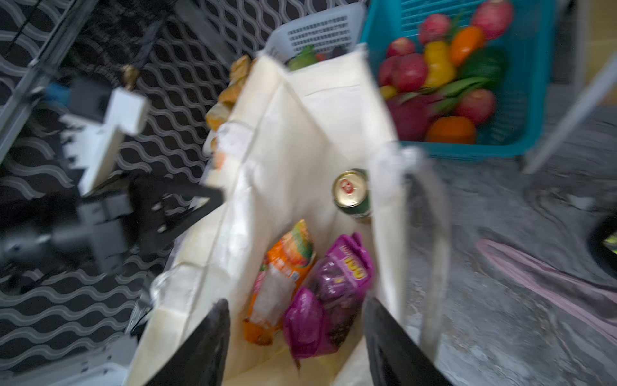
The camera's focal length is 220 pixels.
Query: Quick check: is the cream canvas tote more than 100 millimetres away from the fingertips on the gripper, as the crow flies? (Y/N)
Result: Y
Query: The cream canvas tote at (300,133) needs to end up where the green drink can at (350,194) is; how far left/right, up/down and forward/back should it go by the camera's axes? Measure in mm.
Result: right: 76, down: 78, forward: 30
